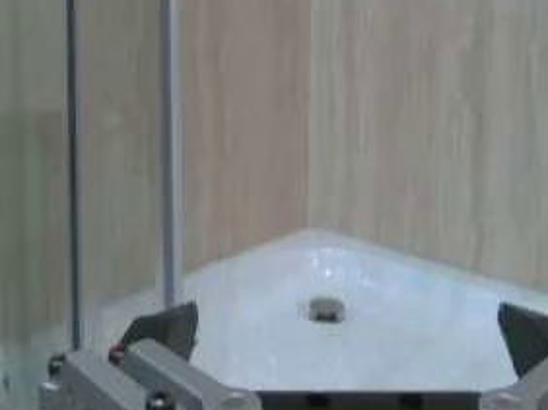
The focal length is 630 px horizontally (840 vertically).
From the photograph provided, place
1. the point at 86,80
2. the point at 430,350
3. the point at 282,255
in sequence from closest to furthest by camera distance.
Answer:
the point at 86,80, the point at 430,350, the point at 282,255

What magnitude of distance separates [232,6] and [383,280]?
0.519 meters

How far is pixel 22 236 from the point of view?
668mm

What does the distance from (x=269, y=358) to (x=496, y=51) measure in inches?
23.42

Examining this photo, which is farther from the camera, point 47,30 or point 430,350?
point 430,350

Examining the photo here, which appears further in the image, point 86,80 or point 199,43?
point 199,43

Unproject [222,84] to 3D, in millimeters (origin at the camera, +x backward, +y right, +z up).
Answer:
(-1244, -97, 179)

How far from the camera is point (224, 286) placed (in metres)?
1.263

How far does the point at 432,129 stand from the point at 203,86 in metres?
0.460

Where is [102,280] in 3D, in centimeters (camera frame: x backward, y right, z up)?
(-59.9, -15.5, -5.0)

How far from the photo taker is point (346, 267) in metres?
1.356

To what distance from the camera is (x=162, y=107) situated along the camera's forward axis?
0.548 metres

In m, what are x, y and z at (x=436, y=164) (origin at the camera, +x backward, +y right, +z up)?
(-1.258, 0.331, 0.063)

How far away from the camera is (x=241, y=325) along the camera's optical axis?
3.871ft

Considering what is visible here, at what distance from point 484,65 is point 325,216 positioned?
0.450 metres

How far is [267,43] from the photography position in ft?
4.341

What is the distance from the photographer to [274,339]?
114.0cm

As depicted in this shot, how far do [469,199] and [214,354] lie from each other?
1.756 feet

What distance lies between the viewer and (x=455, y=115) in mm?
1222

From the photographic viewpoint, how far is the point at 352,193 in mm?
1392

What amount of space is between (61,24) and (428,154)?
2.804ft

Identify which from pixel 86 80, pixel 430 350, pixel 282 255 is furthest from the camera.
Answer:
pixel 282 255

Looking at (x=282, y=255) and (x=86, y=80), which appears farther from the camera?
(x=282, y=255)
